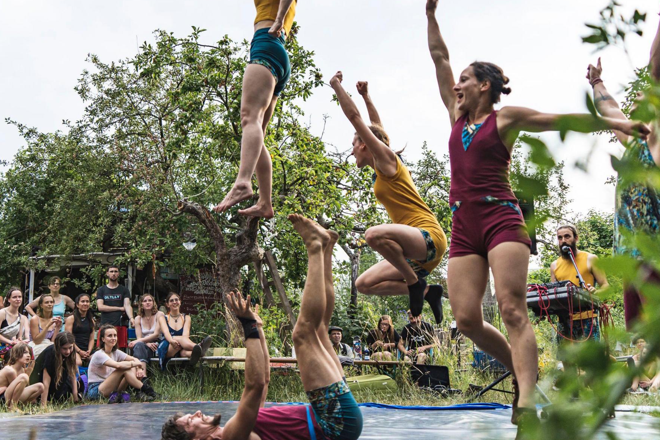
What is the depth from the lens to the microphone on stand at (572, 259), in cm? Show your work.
Edges: (566, 244), (582, 286)
True size across the view ≈ 36.4 cm
Apparent size = √((582 - 566)² + (286 - 244)²) = 45 px
Focal length ≈ 660 px
Depth = focal length × true size / apparent size = 660 × 36.4 / 45 = 533.9 cm
